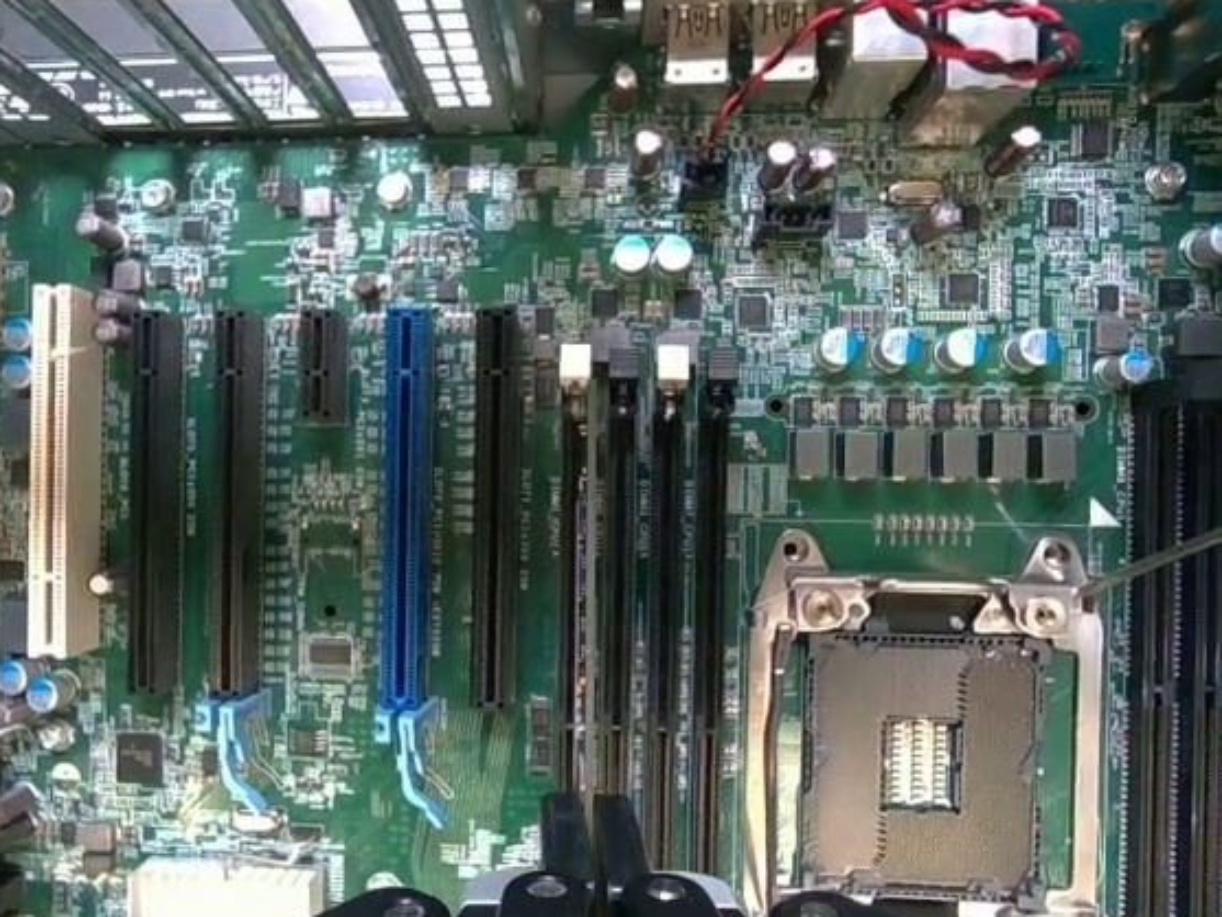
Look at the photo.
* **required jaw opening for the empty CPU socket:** 4.7 cm
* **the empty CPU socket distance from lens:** 19.2 cm
